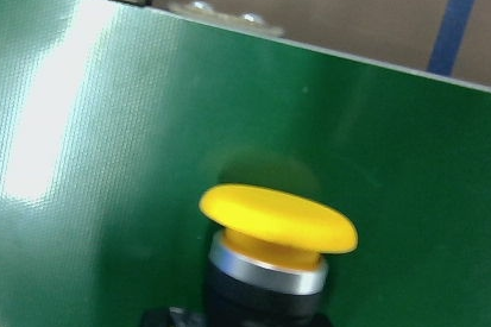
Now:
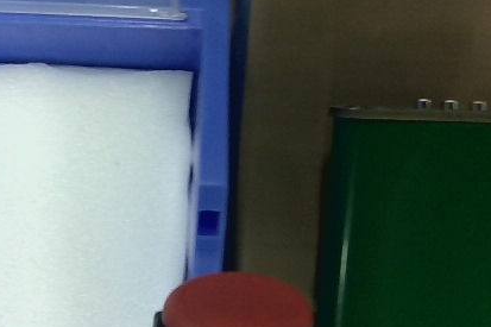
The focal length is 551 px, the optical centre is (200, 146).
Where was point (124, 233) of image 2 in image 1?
out of view
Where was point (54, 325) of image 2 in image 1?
out of view
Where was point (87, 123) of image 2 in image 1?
out of view
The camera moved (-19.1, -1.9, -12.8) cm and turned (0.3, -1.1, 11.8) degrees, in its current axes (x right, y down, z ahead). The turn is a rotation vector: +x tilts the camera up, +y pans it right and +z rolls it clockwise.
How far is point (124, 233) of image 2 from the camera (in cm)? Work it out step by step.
In image 1: out of view, so can't triangulate
Depth ≈ 31.7 cm
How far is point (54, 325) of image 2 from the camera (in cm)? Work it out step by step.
In image 1: out of view, so can't triangulate
Depth ≈ 32.6 cm
